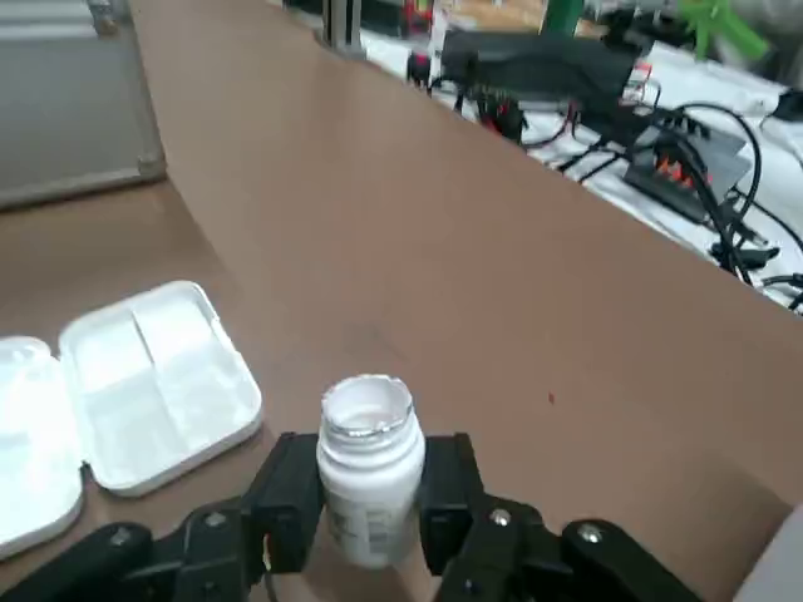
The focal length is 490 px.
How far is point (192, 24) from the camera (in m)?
0.706
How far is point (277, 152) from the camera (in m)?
0.453
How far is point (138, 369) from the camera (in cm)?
24.5
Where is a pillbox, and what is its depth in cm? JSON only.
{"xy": [124, 388], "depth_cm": 23.4}
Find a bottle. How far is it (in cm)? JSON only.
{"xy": [369, 472], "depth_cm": 11.7}
